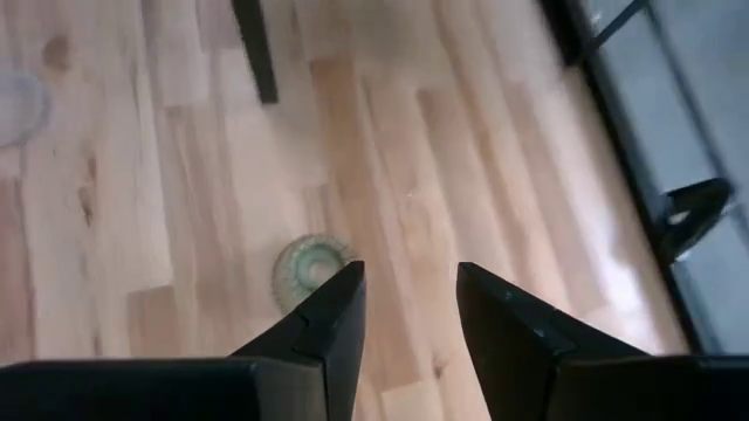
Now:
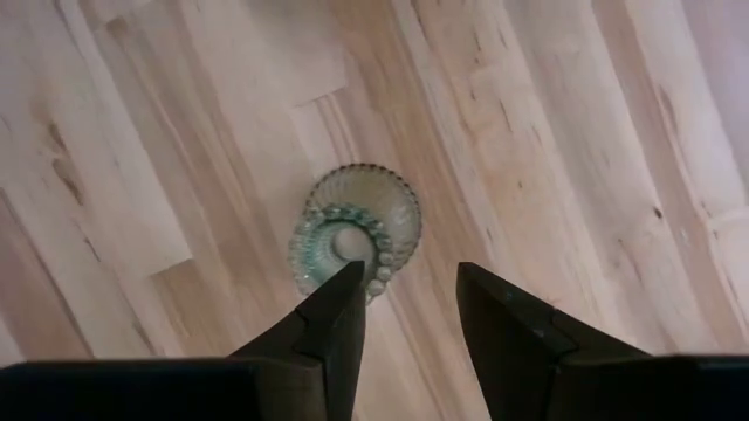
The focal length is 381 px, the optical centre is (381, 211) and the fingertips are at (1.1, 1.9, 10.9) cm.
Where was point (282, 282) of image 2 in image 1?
[242, 318]
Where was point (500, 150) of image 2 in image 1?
[422, 247]
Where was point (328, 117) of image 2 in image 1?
[308, 201]
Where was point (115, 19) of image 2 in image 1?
[174, 106]
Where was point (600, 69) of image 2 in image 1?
[487, 208]
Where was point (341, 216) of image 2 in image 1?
[324, 243]
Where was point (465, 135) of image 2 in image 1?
[400, 232]
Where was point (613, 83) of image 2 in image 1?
[494, 218]
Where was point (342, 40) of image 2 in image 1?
[329, 154]
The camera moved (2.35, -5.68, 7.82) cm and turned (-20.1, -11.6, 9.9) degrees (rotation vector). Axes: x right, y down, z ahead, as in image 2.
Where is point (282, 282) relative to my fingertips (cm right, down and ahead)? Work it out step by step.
Match in image 1: (242, 318)
Lens distortion: small
With the camera's turn undone = (242, 318) rotated by (20.1, 11.6, -9.9) degrees = (336, 194)
Parallax in y = 194 - 282 = -88 px
Pixels from centre = 194 - 211 = -17 px
Depth = (focal length * move down - pixels from centre * move ahead) / parallax = (381 * (-5.68) - (-17) * 7.82) / (-88) = (-2164.08 - (-132.94)) / (-88) = -2031.14 / (-88) = 23.1 cm
Right of the camera = (x - centre x) * depth / focal length = (282 - 381) * 23.1 / 381 = -6.0 cm
Down from the camera = (y - centre y) * depth / focal length = (282 - 211) * 23.1 / 381 = 4.3 cm
Offset = (right, down, depth) - fingertips = (-6.0, 4.3, 23.1) - (1.1, 1.9, 10.9) = (-7.1, 2.4, 12.2) cm
Is that point where the fingertips would close? no
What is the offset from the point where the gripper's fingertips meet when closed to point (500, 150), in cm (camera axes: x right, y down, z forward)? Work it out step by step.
Match in image 1: (422, 247)
Lens distortion: small
With the camera's turn undone = (422, 247) rotated by (20.1, 11.6, -9.9) degrees = (500, 94)
Parallax in y = 94 - 150 = -56 px
Pixels from centre = 94 - 211 = -117 px
Depth = (focal length * move down - pixels from centre * move ahead) / parallax = (381 * (-5.68) - (-117) * 7.82) / (-56) = (-2164.08 - (-914.94)) / (-56) = -1249.14 / (-56) = 22.3 cm
Right of the camera = (x - centre x) * depth / focal length = (500 - 381) * 22.3 / 381 = 7.0 cm
Down from the camera = (y - centre y) * depth / focal length = (150 - 211) * 22.3 / 381 = -3.6 cm
Offset = (right, down, depth) - fingertips = (7.0, -3.6, 22.3) - (1.1, 1.9, 10.9) = (5.9, -5.5, 11.4) cm
Is that point where the fingertips would close? no
